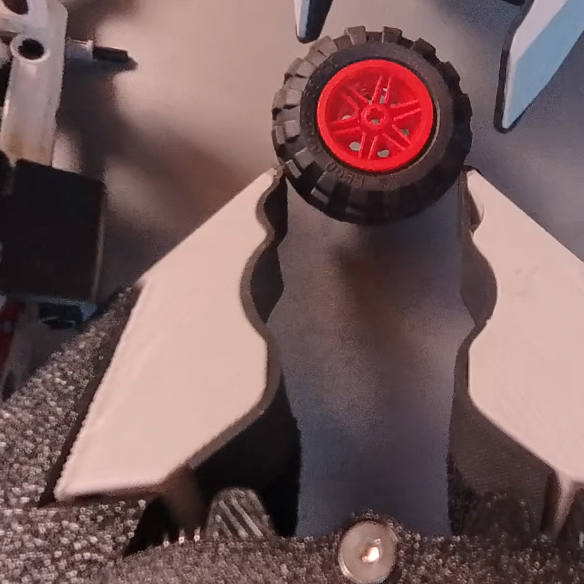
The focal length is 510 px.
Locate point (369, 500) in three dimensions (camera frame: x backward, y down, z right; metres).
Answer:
(-0.163, 0.062, 0.026)

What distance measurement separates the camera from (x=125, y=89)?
0.18 m

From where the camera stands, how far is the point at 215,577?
0.184 ft

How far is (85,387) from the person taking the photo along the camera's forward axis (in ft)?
0.27

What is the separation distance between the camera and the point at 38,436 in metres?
0.08

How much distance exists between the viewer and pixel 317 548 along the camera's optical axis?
5.7cm

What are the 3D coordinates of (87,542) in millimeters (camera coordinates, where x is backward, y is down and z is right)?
(-66, 27, -21)

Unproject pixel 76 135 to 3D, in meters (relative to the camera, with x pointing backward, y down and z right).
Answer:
(-0.184, -0.055, -0.070)

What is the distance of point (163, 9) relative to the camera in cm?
18.6

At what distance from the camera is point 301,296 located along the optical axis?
0.17 meters

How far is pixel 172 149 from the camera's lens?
0.18m

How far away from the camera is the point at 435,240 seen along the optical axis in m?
0.17
